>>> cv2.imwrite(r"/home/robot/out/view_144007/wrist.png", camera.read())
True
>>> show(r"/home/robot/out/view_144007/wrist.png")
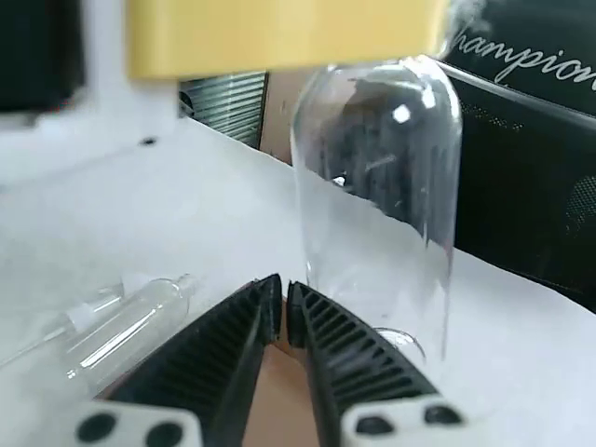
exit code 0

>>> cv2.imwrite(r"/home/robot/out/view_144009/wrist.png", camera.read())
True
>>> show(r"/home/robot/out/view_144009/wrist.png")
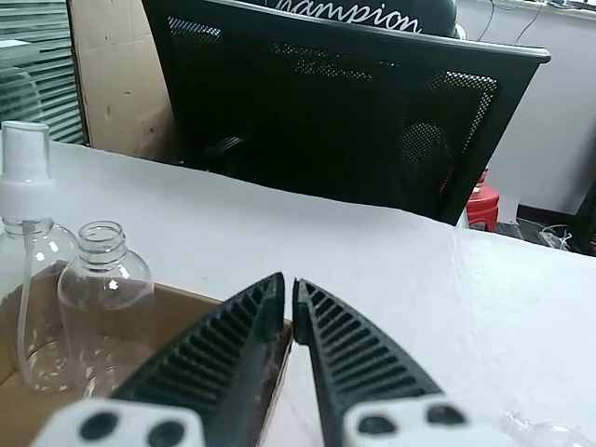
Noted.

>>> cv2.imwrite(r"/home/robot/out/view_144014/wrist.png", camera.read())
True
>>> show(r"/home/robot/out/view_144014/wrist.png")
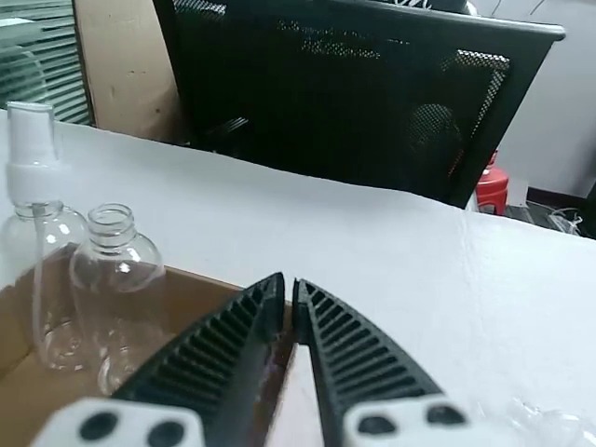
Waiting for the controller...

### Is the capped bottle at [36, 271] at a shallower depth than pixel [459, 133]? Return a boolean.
true

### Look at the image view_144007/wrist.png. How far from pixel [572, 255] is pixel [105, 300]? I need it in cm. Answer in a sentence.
Pixel [572, 255] lies at a distance from pixel [105, 300] of about 53.6 centimeters.

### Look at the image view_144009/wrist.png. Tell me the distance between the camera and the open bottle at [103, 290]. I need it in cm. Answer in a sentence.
Measured from the camera, the open bottle at [103, 290] is 18.2 centimeters away.

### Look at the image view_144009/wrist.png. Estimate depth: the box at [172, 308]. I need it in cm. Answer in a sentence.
In camera coordinates, the box at [172, 308] has a depth of 24.7 centimeters.

